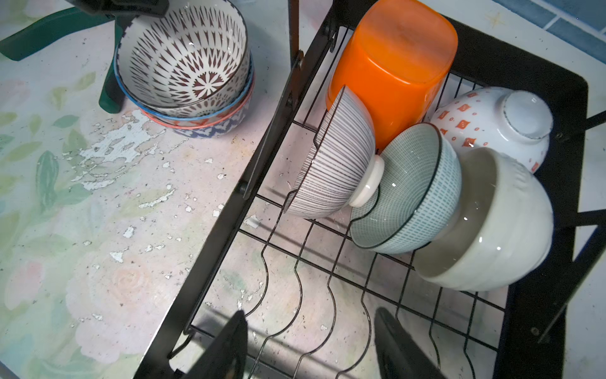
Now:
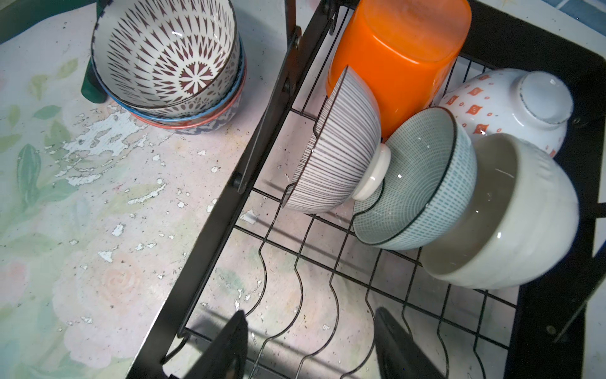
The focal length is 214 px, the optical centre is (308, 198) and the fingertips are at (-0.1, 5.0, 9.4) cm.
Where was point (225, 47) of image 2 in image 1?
[237, 60]
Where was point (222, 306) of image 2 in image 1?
[226, 306]
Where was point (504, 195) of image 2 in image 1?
[487, 203]
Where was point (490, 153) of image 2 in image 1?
[476, 165]
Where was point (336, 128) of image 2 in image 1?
[333, 142]
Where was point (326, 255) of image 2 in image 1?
[324, 259]
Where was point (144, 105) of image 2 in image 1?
[159, 105]
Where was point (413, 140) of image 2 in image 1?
[406, 152]
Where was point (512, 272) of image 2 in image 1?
[493, 273]
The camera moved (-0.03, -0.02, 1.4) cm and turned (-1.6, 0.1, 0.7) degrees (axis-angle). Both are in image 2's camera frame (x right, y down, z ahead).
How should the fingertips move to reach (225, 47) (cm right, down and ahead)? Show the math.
In image 1: (237, 60)
Lens distortion: small
With the camera's turn undone = (237, 60) rotated by (1.6, -0.1, -0.7) degrees = (234, 52)
Parallax in x = 234 - 225 = 9 px, too small to triangulate
Estimated depth ≈ 20.3 cm
Right of the camera ≈ -7.9 cm
Down from the camera ≈ -13.4 cm
From the fingertips = (right, down, depth) - fingertips = (-7.9, -13.4, 20.3) - (-0.1, 5.0, 9.4) = (-7.8, -18.4, 10.9) cm
Between the fingers? no
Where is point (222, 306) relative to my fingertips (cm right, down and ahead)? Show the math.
In image 1: (226, 306)
Lens distortion: small
With the camera's turn undone = (226, 306) rotated by (1.6, -0.1, -0.7) degrees = (228, 300)
Parallax in x = 228 - 222 = 6 px, too small to triangulate
Estimated depth ≈ 20.9 cm
Right of the camera ≈ -8.4 cm
Down from the camera ≈ 9.9 cm
From the fingertips = (right, down, depth) - fingertips = (-8.4, 9.9, 20.9) - (-0.1, 5.0, 9.4) = (-8.3, 4.9, 11.5) cm
Between the fingers? no
